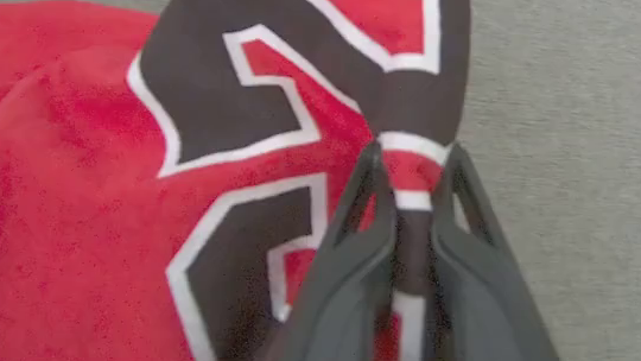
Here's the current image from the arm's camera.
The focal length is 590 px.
How far would I have to move to get from the spot at pixel (x=597, y=251) to the spot at pixel (x=494, y=90) in a straight line, in inches?
about 3in

Of the spot at pixel (x=57, y=227) and the spot at pixel (x=597, y=251), which sits deeper in the scene?
the spot at pixel (x=597, y=251)

depth from camera for the spot at pixel (x=543, y=222)
Give it in inches.
about 9in

